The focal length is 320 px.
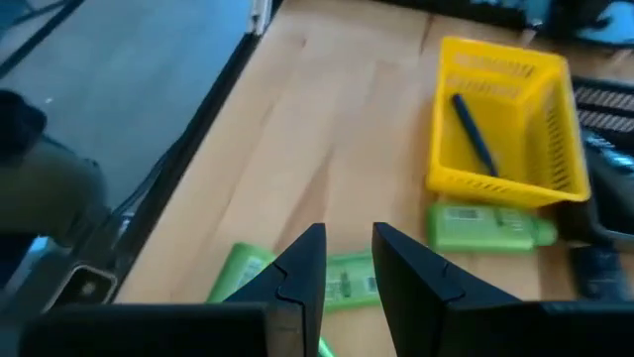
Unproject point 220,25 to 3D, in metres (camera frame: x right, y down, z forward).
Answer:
(-0.127, -0.190, 0.394)

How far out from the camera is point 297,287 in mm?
63

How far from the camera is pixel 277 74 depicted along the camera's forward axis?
35.1 centimetres

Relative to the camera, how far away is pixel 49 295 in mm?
189

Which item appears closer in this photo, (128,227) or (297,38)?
(128,227)

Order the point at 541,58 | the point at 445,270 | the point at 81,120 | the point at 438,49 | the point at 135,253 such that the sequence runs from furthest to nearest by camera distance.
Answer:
the point at 438,49, the point at 81,120, the point at 541,58, the point at 135,253, the point at 445,270

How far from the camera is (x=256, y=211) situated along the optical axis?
27.5cm

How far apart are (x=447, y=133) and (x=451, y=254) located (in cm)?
12.2

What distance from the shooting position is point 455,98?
33.1cm

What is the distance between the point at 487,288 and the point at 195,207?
0.839 ft

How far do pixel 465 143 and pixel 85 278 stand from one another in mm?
329

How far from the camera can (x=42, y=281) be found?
19.3 cm

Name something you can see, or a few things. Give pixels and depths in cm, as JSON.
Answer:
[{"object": "green bottle", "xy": [486, 227], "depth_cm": 24.9}, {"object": "yellow tray", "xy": [555, 149], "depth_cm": 26.7}]

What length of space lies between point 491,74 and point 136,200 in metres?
0.356

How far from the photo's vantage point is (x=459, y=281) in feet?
0.214

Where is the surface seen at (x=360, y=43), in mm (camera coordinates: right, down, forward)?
(44, -161, 380)

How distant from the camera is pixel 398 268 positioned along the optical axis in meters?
0.079

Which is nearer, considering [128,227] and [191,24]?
[128,227]
